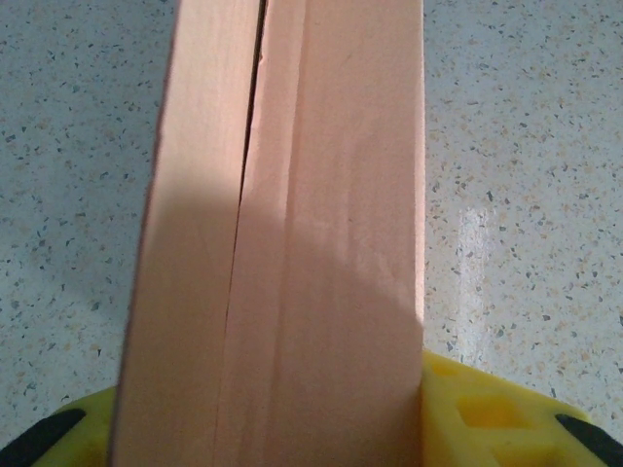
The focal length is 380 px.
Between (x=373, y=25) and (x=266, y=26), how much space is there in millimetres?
25

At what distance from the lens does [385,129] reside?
0.270 feet

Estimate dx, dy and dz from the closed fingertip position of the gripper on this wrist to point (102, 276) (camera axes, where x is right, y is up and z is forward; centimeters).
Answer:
(-9.7, 1.4, 8.0)

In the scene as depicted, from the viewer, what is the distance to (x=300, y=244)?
0.074 m

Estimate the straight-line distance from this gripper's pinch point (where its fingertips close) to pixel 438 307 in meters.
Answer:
0.104

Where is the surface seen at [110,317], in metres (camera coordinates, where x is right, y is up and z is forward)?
(-0.090, -0.038, 0.169)

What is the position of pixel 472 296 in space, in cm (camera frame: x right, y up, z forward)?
(7.7, -3.0, 18.1)

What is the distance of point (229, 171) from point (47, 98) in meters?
0.183

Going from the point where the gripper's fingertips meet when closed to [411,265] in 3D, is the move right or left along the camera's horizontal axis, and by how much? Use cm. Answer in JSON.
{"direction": "right", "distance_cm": 1.9}

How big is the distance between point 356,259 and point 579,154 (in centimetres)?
19.5

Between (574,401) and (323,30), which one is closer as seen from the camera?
(323,30)

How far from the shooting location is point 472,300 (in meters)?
0.180

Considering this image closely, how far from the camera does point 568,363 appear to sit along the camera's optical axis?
175mm

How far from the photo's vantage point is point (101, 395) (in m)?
0.068

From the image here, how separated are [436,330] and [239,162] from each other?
0.450 ft

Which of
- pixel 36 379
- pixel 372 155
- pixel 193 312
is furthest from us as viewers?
pixel 36 379

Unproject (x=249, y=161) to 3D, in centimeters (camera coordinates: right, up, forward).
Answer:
(-1.3, 1.4, 7.7)

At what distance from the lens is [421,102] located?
0.086m

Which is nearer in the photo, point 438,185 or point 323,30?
point 323,30

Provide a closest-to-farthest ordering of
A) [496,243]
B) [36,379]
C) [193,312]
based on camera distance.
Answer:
[193,312], [36,379], [496,243]

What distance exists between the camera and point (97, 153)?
0.619ft

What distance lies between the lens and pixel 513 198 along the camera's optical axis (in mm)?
195

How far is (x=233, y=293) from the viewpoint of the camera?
71 mm

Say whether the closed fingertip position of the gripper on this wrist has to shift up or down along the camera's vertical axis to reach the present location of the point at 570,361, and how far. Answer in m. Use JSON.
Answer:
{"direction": "down", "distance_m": 0.026}

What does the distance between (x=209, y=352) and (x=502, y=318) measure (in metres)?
0.159

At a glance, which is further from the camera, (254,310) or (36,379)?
(36,379)

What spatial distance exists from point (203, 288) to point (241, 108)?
0.037m
